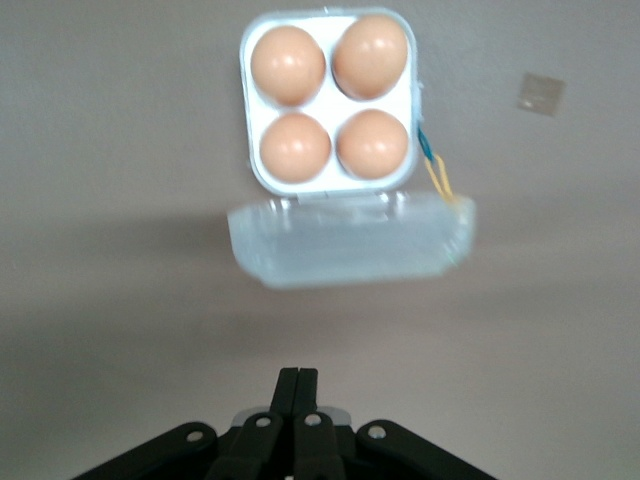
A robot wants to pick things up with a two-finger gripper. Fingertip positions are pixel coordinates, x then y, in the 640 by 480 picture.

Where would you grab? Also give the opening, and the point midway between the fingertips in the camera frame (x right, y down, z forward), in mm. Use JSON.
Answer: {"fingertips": [[322, 182], [329, 284]], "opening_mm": 52, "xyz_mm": [2, -4, 192]}

